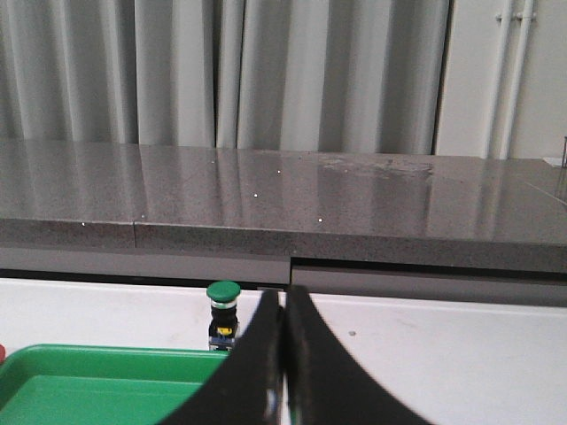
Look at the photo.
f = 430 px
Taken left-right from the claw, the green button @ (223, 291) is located seven centimetres to the left.
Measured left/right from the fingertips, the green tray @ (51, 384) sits twenty-four centimetres to the left.
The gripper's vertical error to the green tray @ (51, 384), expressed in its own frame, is twenty-six centimetres down.
